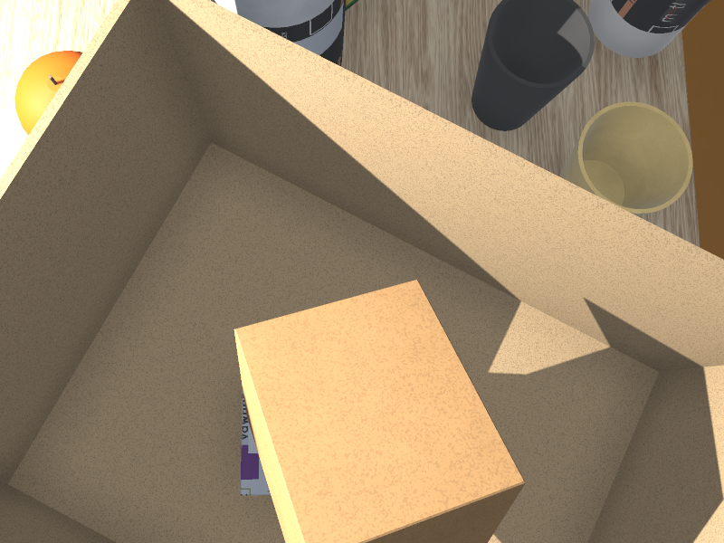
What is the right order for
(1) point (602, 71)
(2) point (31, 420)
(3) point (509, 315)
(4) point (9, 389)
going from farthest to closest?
1. (1) point (602, 71)
2. (3) point (509, 315)
3. (2) point (31, 420)
4. (4) point (9, 389)

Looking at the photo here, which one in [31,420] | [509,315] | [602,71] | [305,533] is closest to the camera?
[305,533]

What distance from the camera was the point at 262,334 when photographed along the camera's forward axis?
0.362 m

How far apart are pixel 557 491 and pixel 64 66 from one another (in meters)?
0.465

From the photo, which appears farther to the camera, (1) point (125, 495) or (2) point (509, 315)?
(2) point (509, 315)

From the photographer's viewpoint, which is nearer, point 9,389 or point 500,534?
point 9,389

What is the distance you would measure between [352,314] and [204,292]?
0.647ft

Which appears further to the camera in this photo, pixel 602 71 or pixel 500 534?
pixel 602 71

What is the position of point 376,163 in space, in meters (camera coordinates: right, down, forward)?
(0.008, -0.065, 0.423)

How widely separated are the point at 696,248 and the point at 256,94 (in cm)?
25.1

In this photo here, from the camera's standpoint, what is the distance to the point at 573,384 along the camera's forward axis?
1.762ft

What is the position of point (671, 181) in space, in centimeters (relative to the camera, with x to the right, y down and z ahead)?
(22.1, -6.4, 50.7)

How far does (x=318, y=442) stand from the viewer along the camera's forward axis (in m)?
0.328

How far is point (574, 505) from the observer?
52.0 cm

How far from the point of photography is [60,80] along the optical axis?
0.487m

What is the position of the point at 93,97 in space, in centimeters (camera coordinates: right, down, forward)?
(-13.4, -8.7, 35.3)

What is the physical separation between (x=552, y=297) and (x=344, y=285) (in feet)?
0.505

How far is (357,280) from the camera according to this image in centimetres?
54.2

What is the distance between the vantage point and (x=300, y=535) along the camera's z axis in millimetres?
302

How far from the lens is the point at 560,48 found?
0.520 m

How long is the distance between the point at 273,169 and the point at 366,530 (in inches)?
12.28

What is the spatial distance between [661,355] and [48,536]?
42.6 centimetres

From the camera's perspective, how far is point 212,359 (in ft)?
1.722
